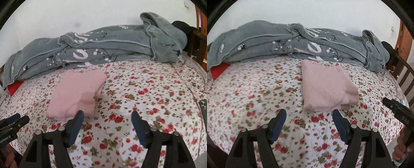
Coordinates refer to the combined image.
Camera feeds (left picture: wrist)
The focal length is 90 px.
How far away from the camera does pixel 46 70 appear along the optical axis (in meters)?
0.571

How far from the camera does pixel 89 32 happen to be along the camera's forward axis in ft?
1.968

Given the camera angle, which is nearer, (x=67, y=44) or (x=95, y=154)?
(x=95, y=154)

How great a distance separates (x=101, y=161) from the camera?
0.465 feet

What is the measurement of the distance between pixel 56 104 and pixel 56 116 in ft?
0.134

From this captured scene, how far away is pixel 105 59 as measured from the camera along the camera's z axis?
511mm

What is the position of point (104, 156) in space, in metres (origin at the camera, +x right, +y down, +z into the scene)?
(-0.001, 0.174, 0.150)

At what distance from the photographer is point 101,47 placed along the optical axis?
1.578ft

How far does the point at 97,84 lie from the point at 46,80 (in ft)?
1.415

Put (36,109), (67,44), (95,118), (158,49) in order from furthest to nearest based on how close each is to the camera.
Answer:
(67,44)
(158,49)
(36,109)
(95,118)

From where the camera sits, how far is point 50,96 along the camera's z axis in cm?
35.8

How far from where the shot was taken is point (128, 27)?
24.13 inches

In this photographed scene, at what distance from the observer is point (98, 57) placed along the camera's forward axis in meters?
0.504

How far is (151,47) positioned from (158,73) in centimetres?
19.2

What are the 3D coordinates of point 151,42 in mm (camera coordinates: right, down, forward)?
(290, -265, 418)

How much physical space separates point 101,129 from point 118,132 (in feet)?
0.158

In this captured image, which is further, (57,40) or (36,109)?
(57,40)
